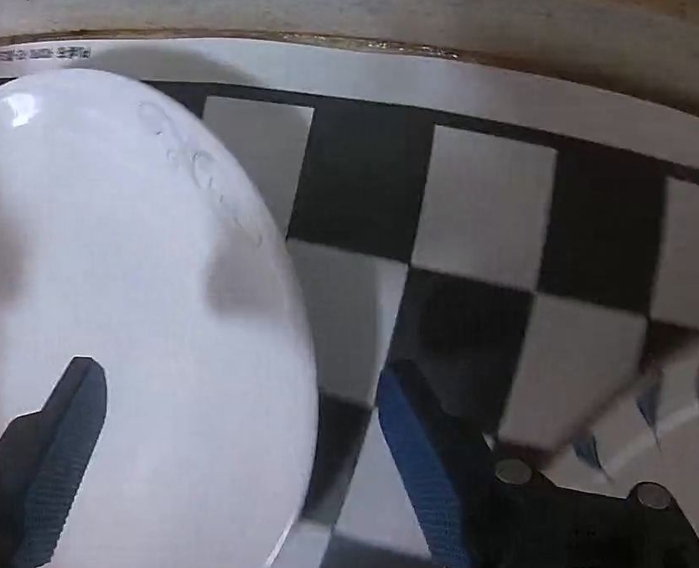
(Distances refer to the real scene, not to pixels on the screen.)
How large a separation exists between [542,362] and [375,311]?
0.053 metres

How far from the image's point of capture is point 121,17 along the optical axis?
159mm

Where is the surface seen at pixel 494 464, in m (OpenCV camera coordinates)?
(0.027, 0.032, 0.087)

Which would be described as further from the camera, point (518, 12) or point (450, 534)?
point (518, 12)

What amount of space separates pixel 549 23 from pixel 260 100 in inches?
3.71

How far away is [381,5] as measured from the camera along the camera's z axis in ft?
0.435

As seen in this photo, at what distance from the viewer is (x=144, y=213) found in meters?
0.158

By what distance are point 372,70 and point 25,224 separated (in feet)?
0.473

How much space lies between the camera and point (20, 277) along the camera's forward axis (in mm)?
177

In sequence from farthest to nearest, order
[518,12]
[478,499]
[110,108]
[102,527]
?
[102,527] → [110,108] → [518,12] → [478,499]

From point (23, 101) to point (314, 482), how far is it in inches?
6.49

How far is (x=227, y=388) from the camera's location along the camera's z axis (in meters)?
0.155

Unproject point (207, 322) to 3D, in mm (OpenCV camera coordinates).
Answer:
(-44, 12, 155)

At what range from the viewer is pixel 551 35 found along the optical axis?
126mm

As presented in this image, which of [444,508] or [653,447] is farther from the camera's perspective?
[653,447]

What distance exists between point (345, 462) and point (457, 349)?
0.048 metres

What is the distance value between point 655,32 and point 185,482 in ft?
0.643

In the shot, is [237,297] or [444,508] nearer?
[444,508]

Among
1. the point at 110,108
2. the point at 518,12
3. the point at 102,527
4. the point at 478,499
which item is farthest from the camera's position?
the point at 102,527

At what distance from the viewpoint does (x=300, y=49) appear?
0.155 metres

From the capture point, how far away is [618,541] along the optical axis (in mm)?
71

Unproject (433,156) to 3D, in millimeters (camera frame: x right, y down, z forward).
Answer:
(26, -37, 149)

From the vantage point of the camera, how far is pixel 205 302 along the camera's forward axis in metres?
0.154
